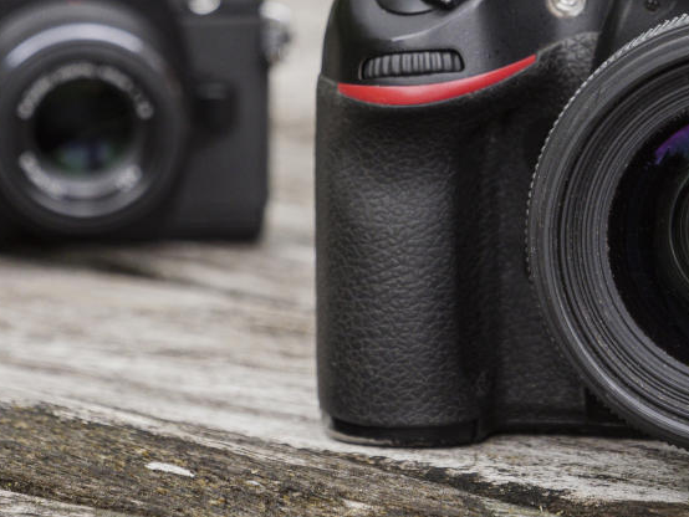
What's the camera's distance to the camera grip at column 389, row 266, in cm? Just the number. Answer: 55.7
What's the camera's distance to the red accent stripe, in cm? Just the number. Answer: 54.8
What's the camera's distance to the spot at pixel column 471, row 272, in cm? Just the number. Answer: 56.1
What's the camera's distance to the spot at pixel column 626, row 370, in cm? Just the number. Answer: 51.6
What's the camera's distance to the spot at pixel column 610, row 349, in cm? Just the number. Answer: 51.6
